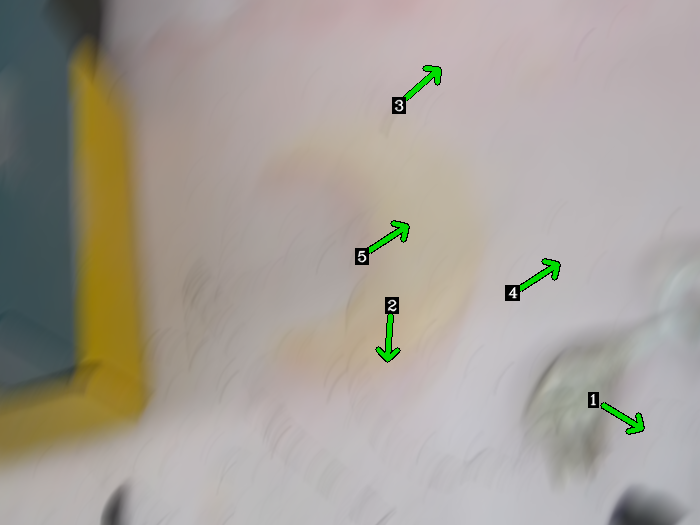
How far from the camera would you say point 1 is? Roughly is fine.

34 cm.

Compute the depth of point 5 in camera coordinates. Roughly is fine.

40 cm.

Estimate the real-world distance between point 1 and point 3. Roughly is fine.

22 cm.

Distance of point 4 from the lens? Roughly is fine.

38 cm.

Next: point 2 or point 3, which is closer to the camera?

Point 2.

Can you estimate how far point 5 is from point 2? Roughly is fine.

7 cm.

